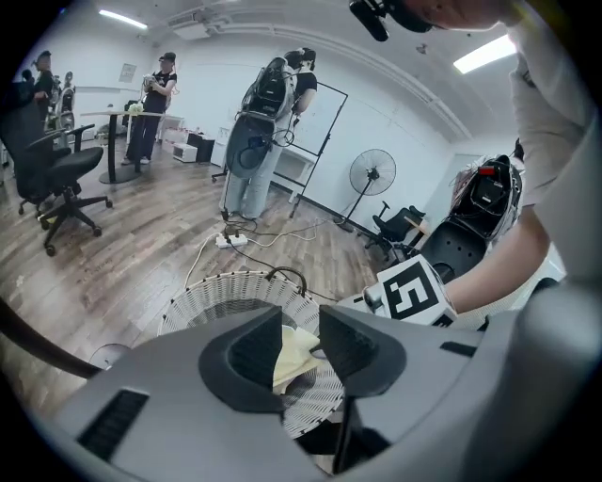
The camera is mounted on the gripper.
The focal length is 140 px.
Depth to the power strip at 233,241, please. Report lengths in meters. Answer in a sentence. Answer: The distance between the lens and the power strip at 233,241 is 0.965 meters.
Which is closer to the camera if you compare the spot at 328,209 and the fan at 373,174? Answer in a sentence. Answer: Comparing how far the spot at 328,209 and the fan at 373,174 are from the camera, the nearer is the fan at 373,174.
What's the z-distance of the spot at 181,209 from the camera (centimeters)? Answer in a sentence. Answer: The camera is separated from the spot at 181,209 by 101.7 centimeters.
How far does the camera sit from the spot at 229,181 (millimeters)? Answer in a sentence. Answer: From the lens, the spot at 229,181 is about 1126 millimeters away.
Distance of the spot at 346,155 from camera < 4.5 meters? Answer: Yes.
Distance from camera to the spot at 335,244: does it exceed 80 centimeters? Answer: Yes.
